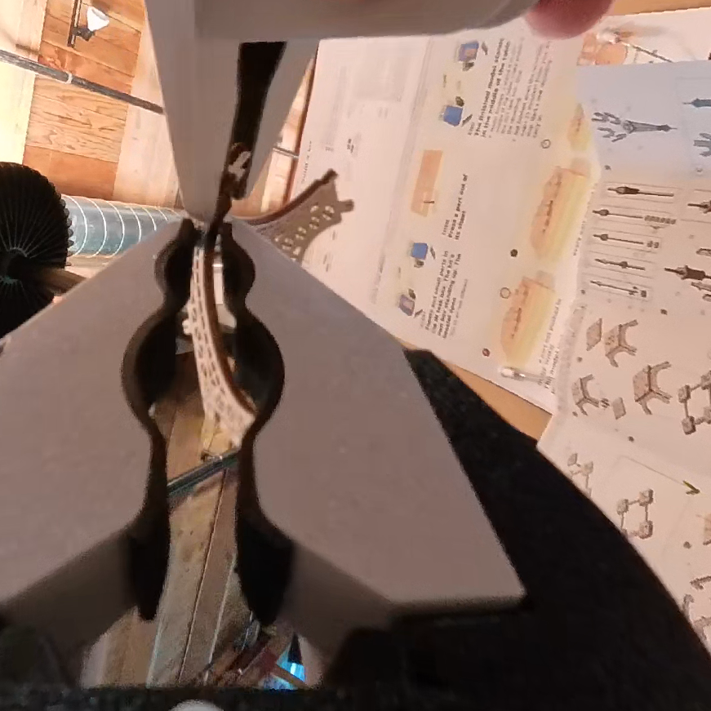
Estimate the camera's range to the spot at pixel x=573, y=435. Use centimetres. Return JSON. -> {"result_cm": 52.1}
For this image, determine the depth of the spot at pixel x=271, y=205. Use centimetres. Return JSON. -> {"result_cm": 483.6}
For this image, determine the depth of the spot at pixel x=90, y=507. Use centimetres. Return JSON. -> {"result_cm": 7.0}
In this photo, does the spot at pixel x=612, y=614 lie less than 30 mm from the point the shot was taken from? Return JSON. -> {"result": false}
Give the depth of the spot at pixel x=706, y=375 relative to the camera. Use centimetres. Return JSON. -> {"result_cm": 44.7}
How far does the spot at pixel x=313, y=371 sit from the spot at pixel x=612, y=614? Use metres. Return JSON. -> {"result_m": 0.043}
